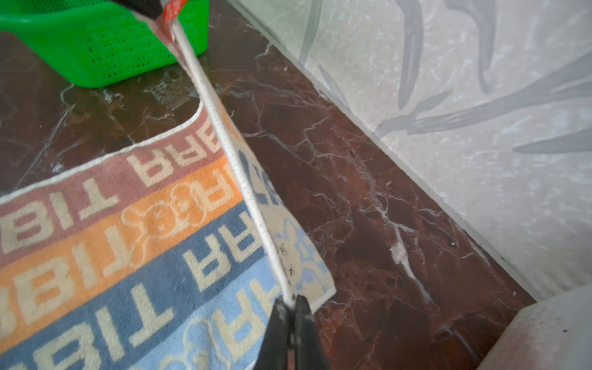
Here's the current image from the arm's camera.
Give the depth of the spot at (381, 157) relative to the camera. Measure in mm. 313 mm
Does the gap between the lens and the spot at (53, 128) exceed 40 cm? No
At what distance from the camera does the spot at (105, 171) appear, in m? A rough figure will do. 0.23 m
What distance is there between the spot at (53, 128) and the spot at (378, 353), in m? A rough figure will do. 0.43 m
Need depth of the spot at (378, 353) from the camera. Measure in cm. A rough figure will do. 20 cm
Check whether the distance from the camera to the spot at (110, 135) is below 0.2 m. No
